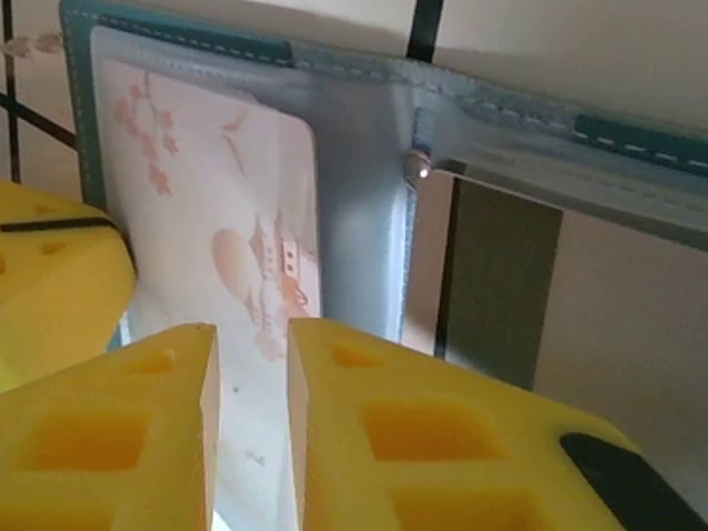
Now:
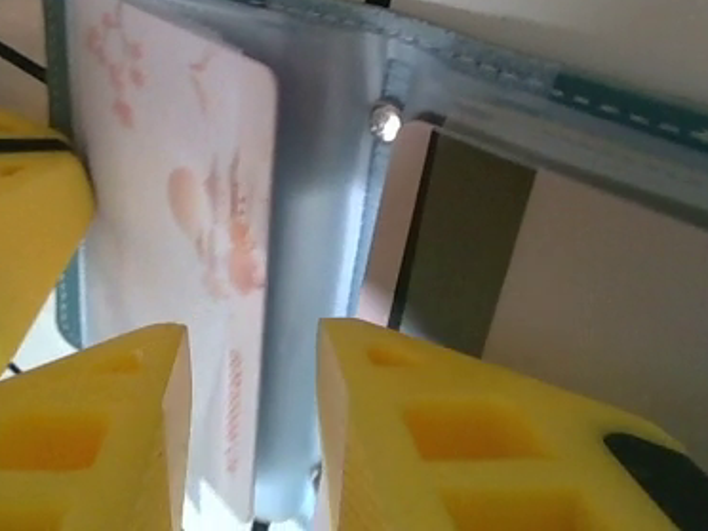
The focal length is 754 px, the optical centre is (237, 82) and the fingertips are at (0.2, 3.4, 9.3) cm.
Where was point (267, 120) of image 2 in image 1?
[308, 176]
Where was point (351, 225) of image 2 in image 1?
[393, 270]
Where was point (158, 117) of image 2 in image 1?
[196, 181]
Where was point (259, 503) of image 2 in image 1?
out of view
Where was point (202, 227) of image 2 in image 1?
[251, 286]
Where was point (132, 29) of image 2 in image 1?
[161, 98]
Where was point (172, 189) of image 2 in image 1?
[216, 251]
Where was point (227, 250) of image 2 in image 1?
[279, 307]
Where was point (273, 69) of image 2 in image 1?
[309, 126]
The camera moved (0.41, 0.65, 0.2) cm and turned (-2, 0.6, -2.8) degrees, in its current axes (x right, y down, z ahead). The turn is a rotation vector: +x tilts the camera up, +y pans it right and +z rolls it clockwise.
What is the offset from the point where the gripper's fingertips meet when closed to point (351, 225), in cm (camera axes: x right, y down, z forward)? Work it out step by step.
In image 1: (393, 270)
Lens distortion: small
Corrected for the turn = (393, 270) rotated by (2, -0.6, 2.8) degrees = (375, 249)
Disparity in x = 375 - 351 = 24 px
Pixels from centre = 375 - 237 = 138 px
Depth = (focal length · move right - pixels from centre · move ahead) / disparity = (754 · 0.41 - 138 · 0.2) / 24 = (309.14 - 27.6) / 24 = 281.54 / 24 = 11.7 cm
Right of the camera = (x - centre x) · depth / focal length = (351 - 237) · 11.7 / 754 = 1.8 cm
Down from the camera = (y - centre y) · depth / focal length = (225 - 82) · 11.7 / 754 = 2.2 cm
From the fingertips = (right, down, depth) - fingertips = (1.8, 2.2, 11.7) - (0.2, 3.4, 9.3) = (1.6, -1.2, 2.4) cm
Is that point where the fingertips would close? no
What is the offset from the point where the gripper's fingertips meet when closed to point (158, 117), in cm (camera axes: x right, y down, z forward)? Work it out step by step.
In image 1: (196, 181)
Lens distortion: small
Corrected for the turn = (196, 181) rotated by (2, -0.6, 2.8) degrees = (184, 152)
Disparity in y = 152 - 117 = 35 px
Pixels from centre = 152 - 82 = 70 px
Depth = (focal length · move down - pixels from centre · move ahead) / disparity = (754 · 0.65 - 70 · 0.2) / 35 = (490.1 - 14) / 35 = 476.1 / 35 = 13.6 cm
Right of the camera = (x - centre x) · depth / focal length = (158 - 237) · 13.6 / 754 = -1.4 cm
Down from the camera = (y - centre y) · depth / focal length = (117 - 82) · 13.6 / 754 = 0.6 cm
From the fingertips = (right, down, depth) - fingertips = (-1.4, 0.6, 13.6) - (0.2, 3.4, 9.3) = (-1.6, -2.8, 4.3) cm
Is that point where the fingertips would close? no
